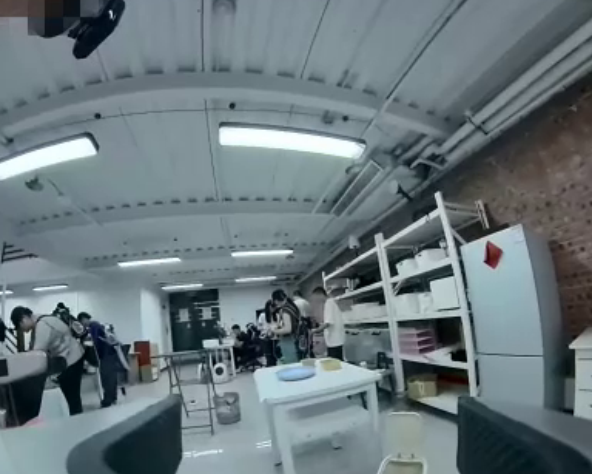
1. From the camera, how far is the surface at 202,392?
Around 330.4 cm
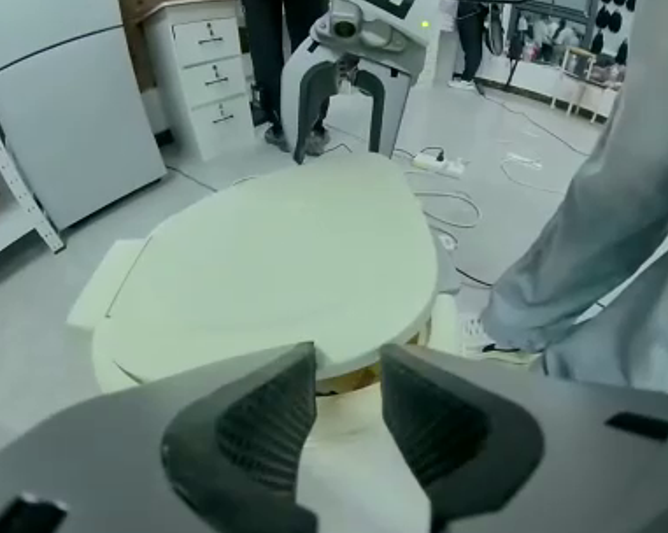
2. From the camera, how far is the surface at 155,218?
Around 89.4 cm
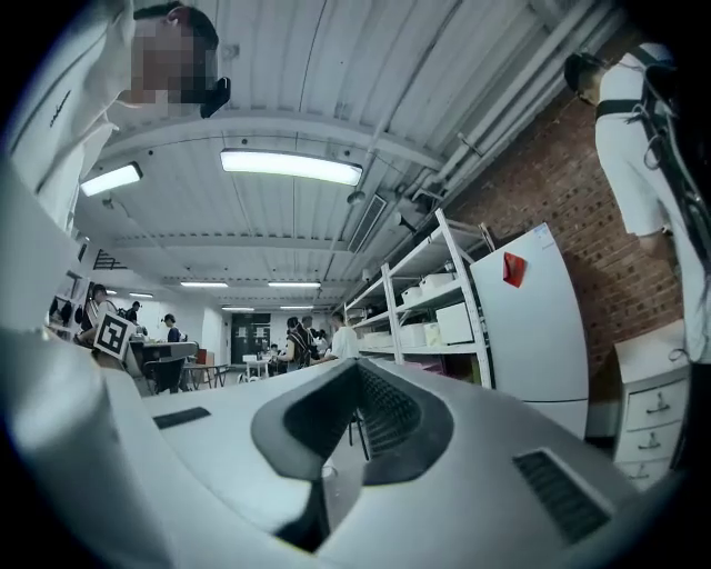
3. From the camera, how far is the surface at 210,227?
Around 203.8 cm
